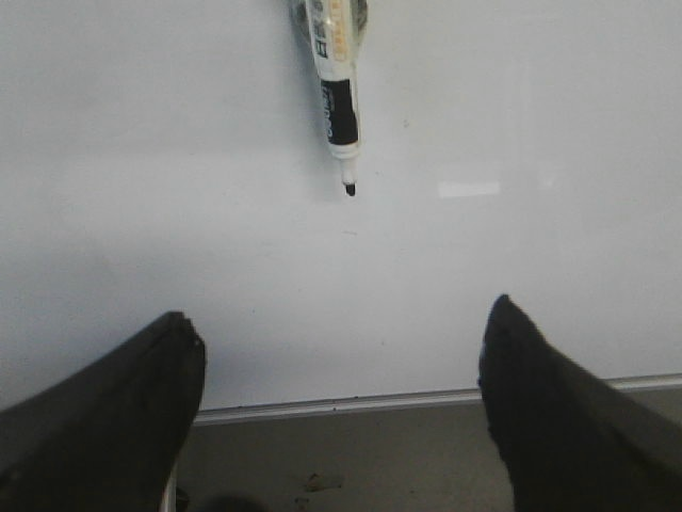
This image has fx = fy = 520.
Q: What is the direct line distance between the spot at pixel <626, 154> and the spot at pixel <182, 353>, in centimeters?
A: 26.1 cm.
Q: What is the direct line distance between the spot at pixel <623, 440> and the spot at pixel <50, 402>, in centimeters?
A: 7.8 cm.
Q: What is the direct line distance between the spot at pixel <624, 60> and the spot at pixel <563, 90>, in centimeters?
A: 2.9 cm.
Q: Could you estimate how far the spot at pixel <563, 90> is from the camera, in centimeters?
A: 25.4 cm.
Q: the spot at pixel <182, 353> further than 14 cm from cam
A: No.
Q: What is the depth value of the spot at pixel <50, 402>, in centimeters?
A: 7.5 cm.
